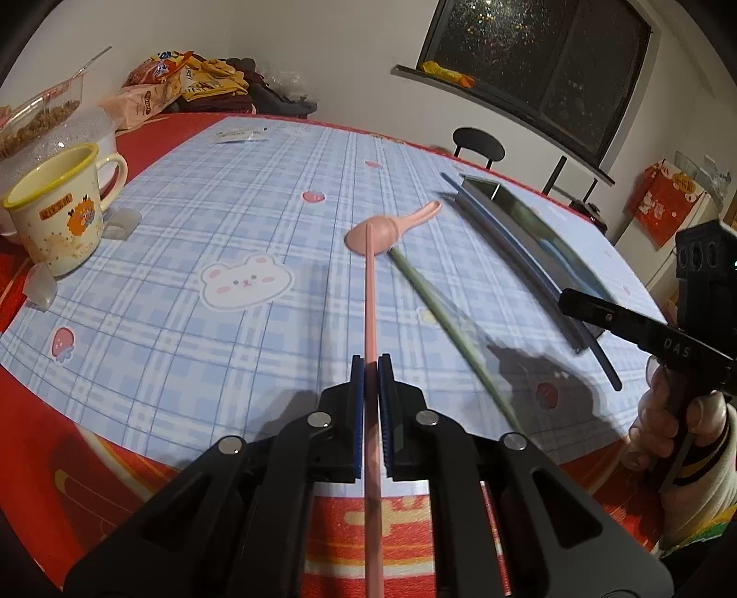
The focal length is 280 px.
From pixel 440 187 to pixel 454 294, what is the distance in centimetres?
24.7

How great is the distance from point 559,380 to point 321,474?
0.729 feet

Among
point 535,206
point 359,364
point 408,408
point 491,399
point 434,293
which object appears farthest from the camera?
point 535,206

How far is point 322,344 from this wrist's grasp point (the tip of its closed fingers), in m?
0.049

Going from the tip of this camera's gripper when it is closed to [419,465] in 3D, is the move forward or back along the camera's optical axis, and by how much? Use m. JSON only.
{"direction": "back", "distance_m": 0.063}

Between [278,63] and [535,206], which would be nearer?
[535,206]

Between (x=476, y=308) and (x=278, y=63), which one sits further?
(x=278, y=63)

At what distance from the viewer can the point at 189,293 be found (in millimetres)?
166

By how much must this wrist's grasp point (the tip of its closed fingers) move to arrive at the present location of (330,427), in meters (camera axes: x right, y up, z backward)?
(-0.011, -0.004, 0.053)

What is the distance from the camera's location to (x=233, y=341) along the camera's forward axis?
15.3 centimetres

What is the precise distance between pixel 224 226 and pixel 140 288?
3.73 inches

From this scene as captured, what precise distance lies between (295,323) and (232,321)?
1.62 inches

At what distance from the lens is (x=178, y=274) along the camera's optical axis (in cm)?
17.3

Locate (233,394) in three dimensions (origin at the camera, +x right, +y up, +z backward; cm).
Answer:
(-7.2, -5.3, -13.3)

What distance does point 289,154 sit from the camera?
0.362 m

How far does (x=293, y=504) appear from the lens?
49 mm

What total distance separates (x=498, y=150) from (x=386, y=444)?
1.301 metres

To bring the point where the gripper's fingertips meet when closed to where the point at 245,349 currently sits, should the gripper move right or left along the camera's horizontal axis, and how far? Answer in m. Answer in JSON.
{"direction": "left", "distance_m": 0.072}

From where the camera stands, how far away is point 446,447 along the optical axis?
0.067 metres

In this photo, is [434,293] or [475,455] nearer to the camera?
[475,455]

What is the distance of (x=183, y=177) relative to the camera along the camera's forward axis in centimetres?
26.3

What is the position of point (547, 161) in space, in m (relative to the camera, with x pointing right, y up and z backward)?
(1.016, 0.761, -1.250)

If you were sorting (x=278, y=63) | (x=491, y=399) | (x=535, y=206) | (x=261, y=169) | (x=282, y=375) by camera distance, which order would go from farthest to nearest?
1. (x=278, y=63)
2. (x=535, y=206)
3. (x=261, y=169)
4. (x=491, y=399)
5. (x=282, y=375)

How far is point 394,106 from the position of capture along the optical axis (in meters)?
1.091

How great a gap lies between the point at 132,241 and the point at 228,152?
0.220 m

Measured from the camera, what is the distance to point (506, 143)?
1.204m

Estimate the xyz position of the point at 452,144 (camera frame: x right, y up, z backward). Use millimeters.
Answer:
(414, 749, -1228)
